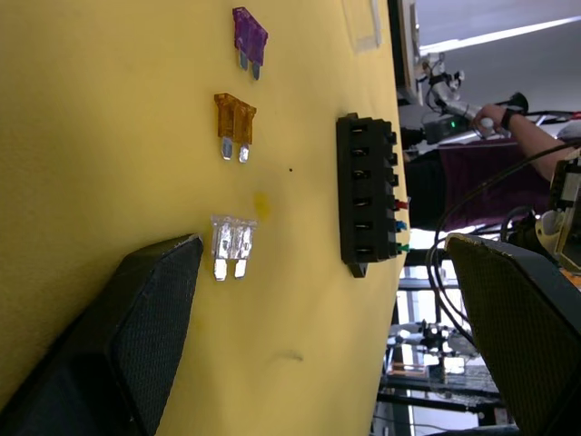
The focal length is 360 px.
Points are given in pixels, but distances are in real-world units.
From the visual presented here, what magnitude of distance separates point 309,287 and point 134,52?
0.398 ft

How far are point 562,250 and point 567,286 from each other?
34.4cm

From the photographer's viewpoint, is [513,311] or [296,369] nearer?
[513,311]

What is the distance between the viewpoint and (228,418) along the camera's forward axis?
103 mm

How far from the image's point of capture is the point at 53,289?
0.212ft

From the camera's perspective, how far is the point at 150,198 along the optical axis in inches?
3.42

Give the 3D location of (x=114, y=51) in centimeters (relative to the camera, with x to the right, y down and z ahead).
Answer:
(-3.9, -3.7, 8.1)

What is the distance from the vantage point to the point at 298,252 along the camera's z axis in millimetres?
162

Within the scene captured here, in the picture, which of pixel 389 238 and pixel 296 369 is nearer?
pixel 296 369

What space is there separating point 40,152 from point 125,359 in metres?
0.039

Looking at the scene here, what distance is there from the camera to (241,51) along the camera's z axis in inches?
4.97

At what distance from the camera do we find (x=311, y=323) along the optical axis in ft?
0.553

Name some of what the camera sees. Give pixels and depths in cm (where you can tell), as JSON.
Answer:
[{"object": "purple-grey fuse", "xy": [250, 35], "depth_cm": 12.9}, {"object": "amber fuse", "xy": [233, 123], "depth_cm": 11.7}, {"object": "pale clear fuse", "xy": [230, 246]}]

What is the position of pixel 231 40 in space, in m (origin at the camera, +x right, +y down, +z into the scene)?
(-0.020, -0.060, 0.125)

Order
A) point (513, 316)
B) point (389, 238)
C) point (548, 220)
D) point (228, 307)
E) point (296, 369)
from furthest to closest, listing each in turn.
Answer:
point (548, 220) → point (389, 238) → point (296, 369) → point (228, 307) → point (513, 316)

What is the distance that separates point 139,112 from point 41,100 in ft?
0.077

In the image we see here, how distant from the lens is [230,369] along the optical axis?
107 mm

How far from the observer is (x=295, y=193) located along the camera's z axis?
16.4 centimetres
